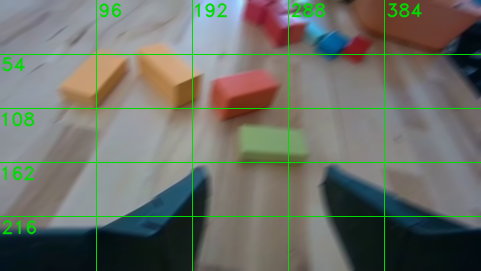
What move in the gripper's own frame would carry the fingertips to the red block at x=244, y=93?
0.3 inches to the left, then 0.7 inches up, then 5.1 inches forward

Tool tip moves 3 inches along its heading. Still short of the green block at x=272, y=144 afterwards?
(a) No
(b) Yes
b

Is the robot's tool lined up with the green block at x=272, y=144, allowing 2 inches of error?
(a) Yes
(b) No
a

